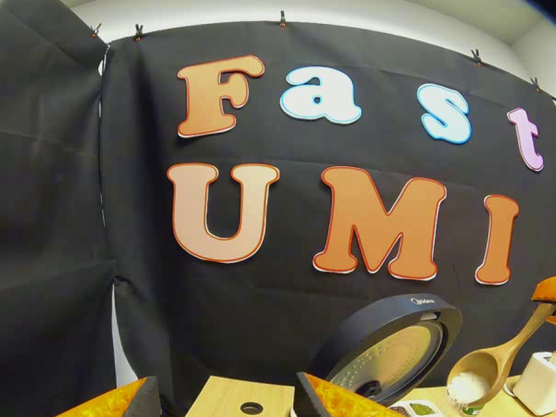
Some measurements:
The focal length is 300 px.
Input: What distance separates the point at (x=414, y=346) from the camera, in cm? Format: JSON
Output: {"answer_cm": 34.3}
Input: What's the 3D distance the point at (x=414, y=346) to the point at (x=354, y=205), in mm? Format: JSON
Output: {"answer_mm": 501}
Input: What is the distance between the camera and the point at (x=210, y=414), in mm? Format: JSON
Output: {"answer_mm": 525}
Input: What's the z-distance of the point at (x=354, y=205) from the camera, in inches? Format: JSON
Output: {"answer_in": 31.2}
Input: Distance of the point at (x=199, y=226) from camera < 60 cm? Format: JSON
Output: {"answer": false}
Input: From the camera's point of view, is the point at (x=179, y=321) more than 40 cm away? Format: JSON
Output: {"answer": true}
